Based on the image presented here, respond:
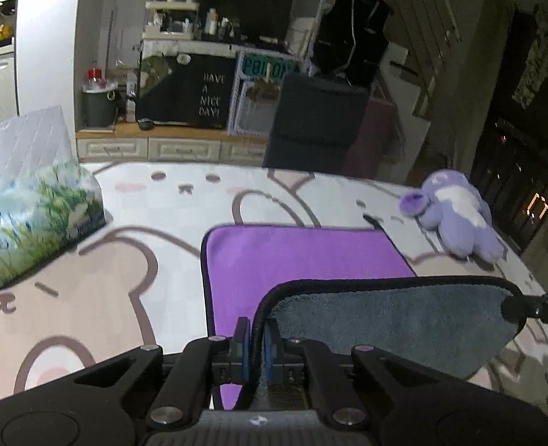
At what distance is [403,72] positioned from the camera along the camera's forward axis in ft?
6.22

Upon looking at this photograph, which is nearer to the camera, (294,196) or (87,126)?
(294,196)

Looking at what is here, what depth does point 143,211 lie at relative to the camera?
38.3 cm

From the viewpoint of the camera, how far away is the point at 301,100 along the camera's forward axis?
1.07 metres

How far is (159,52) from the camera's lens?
5.225 ft

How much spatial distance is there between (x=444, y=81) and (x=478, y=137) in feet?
1.98

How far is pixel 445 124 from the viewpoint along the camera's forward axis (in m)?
2.65

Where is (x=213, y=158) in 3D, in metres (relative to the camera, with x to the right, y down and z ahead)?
(-0.396, -0.435, 2.016)

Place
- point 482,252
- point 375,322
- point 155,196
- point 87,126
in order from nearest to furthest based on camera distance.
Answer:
point 375,322, point 155,196, point 482,252, point 87,126

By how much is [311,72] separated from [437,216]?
5.145ft

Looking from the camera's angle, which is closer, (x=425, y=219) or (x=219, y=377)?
(x=219, y=377)

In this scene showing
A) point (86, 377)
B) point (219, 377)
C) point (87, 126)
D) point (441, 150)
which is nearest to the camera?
point (86, 377)

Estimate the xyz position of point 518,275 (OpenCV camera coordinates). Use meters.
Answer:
(0.518, 0.092, 0.494)

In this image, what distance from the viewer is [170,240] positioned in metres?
0.35

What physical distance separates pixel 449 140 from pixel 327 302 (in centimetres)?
323.9

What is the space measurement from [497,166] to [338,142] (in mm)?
2169

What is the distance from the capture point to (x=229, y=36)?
64.82 inches

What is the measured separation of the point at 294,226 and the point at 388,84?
1964 millimetres

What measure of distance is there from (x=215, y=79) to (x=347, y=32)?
34.43 inches

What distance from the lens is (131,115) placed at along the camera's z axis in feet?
6.00

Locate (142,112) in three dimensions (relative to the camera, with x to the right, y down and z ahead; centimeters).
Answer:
(-83.3, -73.2, 179.4)

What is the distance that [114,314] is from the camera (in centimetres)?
25.3
